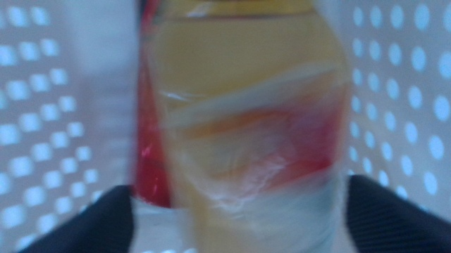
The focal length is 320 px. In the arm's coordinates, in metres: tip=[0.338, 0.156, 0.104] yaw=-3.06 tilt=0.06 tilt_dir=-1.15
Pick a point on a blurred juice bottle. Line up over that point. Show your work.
Blurred juice bottle: at (246, 120)
Spot straight below the gripper: (235, 116)
Gap right in the image ≈ 0.008 m
Gap up in the image ≈ -0.004 m
Image right, in the arm's axes = (cos(yaw), sin(yaw)) = (cos(-3.06), sin(-3.06)) = (-0.997, -0.082)
Image up, in the arm's axes = (-sin(yaw), cos(yaw)) = (0.082, -0.997)
Move = gap right × image right + gap up × image up = 0.008 × (-0.997, -0.082) + (-0.004) × (0.082, -0.997) = (-0.008, 0.003) m
Target = tip + move = (0.338, 0.156) + (-0.008, 0.003) = (0.330, 0.159) m
Distance to move = √((-0.008)² + 0.003²) = 0.009 m
Lined up before moving (within 0.02 m)? 0.009 < 0.02, so yes
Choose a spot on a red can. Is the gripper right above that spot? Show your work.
Red can: at (152, 154)
Spot straight below the gripper: (235, 116)
Gap right in the image ≈ -0.059 m
Gap up in the image ≈ -0.022 m
Image right, in the arm's axes = (cos(yaw), sin(yaw)) = (cos(-3.06), sin(-3.06)) = (-0.997, -0.082)
Image up, in the arm's axes = (-sin(yaw), cos(yaw)) = (0.082, -0.997)
Move = gap right × image right + gap up × image up = -0.059 × (-0.997, -0.082) + (-0.022) × (0.082, -0.997) = (0.057, 0.027) m
Target = tip + move = (0.338, 0.156) + (0.057, 0.027) = (0.395, 0.183) m
Distance to move = √(0.057² + 0.027²) = 0.063 m
Lined up (within 0.02 m)? 0.063 ≥ 0.02, so no
